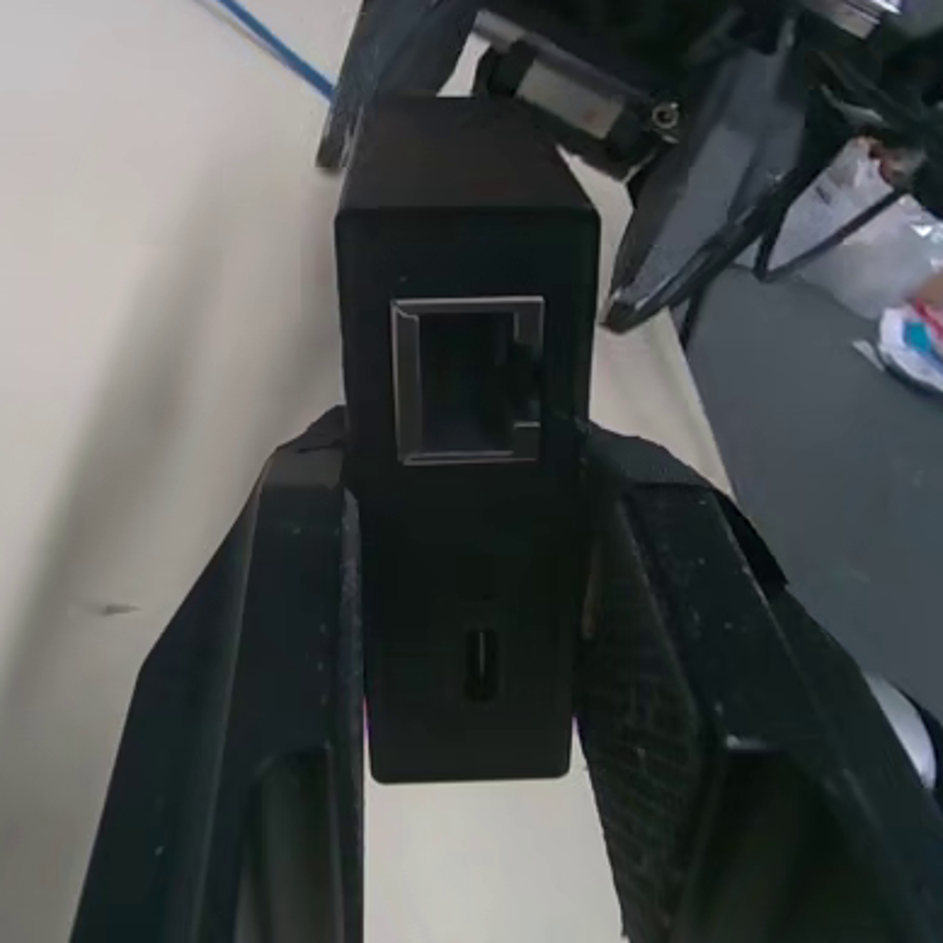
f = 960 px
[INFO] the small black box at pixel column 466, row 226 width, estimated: 0.020 meters.
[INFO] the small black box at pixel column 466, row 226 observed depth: 0.080 meters.
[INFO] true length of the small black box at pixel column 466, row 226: 0.073 meters.
